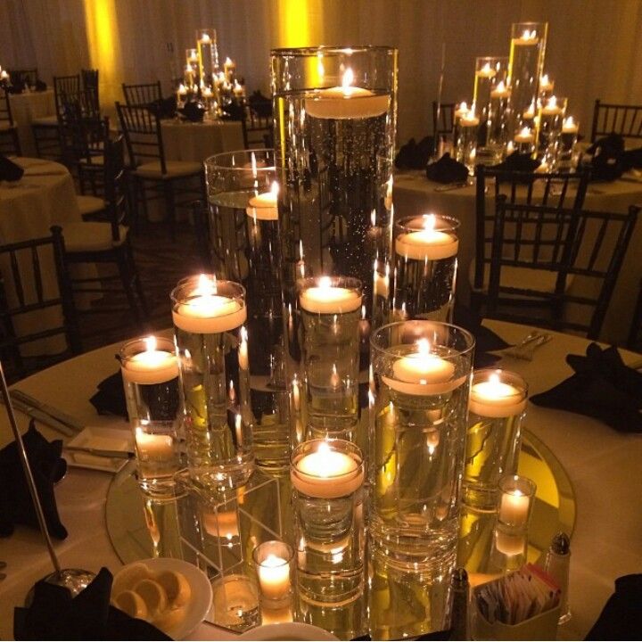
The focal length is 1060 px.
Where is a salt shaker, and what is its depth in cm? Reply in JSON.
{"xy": [560, 570], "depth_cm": 111.6}
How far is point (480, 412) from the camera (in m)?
1.279
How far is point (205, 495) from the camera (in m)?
1.345
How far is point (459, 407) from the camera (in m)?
1.176
